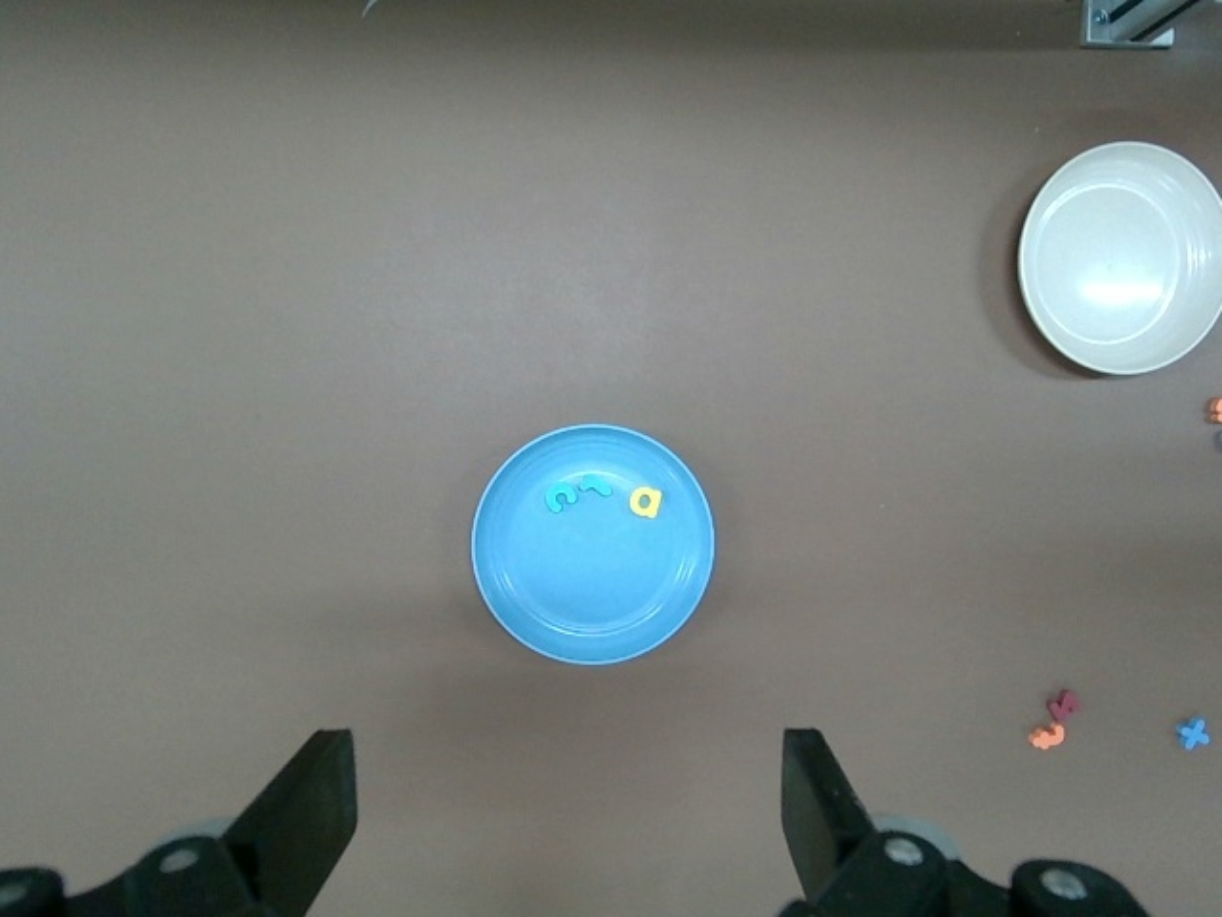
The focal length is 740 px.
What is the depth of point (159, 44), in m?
0.576
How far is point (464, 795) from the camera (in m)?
0.631
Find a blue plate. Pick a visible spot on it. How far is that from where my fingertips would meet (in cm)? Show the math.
Where the fingertips would meet: at (570, 746), depth ≈ 16.4 cm
Blue plate: at (592, 533), depth ≈ 62.1 cm
Forward = object depth − fingertip depth = 62.1 − 16.4 = 45.7 cm
Right of the fingertips ≈ -1.0 cm
Down from the fingertips ≈ -0.6 cm
Straight-line distance = √(forward² + right² + down²) = √(45.7² + (-1.0)² + (-0.6)²) = 45.7 cm
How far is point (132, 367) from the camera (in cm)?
58.8
